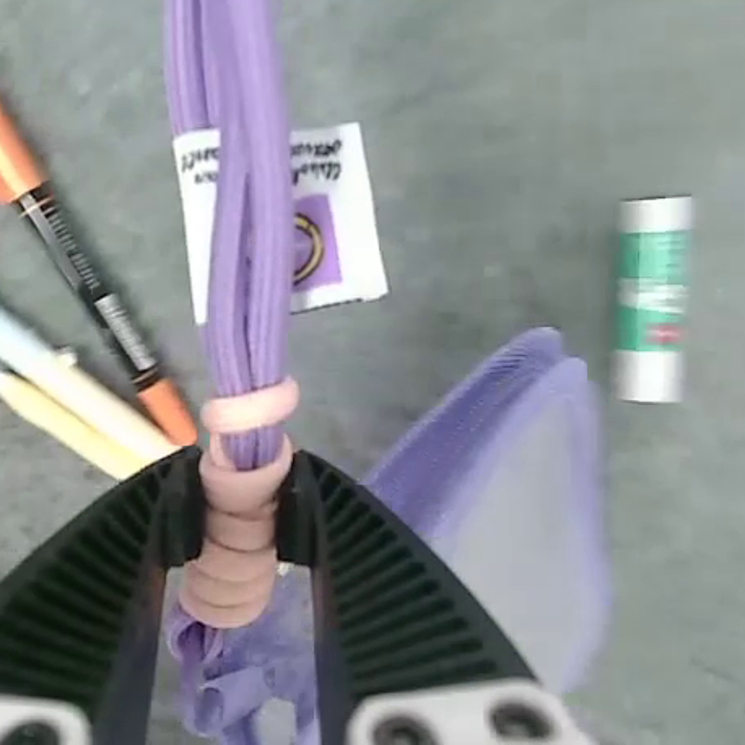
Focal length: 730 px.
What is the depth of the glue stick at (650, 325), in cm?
29.9
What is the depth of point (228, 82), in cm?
10.4
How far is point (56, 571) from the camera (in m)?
0.096
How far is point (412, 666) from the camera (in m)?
0.085
